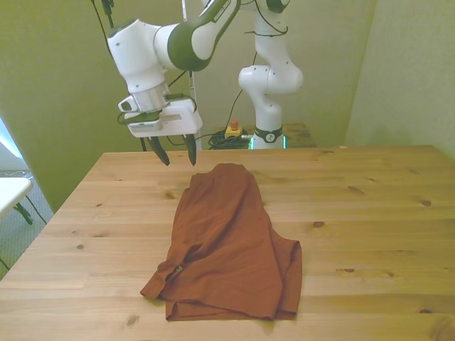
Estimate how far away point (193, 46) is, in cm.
56.3
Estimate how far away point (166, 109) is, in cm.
64.9
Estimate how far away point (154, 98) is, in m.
0.62
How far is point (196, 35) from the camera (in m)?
0.56
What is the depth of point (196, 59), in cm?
57.7
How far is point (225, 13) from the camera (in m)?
0.63
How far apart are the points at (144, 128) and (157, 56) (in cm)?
18.2
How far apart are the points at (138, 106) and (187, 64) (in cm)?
15.2
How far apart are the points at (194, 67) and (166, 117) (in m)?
0.14
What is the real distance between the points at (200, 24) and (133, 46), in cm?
14.5
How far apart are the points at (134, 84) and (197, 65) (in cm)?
14.4
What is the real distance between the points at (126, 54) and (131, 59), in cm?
1.3
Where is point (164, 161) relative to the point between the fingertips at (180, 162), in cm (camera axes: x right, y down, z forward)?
-4.4, -0.2, 0.3
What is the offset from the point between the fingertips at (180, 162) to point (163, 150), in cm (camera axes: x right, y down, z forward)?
-4.6, -3.3, -0.5
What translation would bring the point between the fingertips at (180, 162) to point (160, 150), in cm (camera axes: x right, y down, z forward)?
-5.1, -3.2, -1.6
